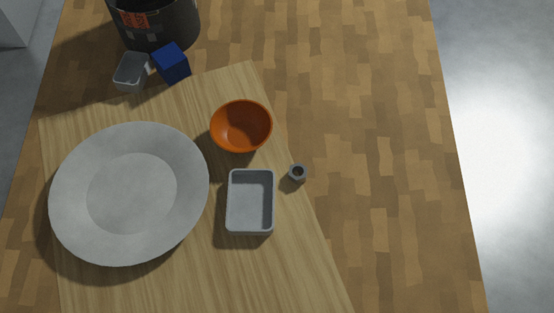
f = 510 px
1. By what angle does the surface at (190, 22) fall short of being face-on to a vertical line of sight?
89 deg
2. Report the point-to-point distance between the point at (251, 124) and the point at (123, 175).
8.0 inches
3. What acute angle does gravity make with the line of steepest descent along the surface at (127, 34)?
1 deg
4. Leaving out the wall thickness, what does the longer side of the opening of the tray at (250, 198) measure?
3.5 inches
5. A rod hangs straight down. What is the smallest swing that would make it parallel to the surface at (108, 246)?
76 deg
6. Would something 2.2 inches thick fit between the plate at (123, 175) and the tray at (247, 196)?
nope
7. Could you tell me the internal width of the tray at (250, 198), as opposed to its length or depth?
2.4 inches
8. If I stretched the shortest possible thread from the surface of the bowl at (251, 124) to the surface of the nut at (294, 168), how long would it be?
1.9 inches
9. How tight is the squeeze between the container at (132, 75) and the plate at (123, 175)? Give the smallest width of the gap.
2.6 inches
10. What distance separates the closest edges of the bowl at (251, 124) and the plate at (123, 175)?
1.0 inches
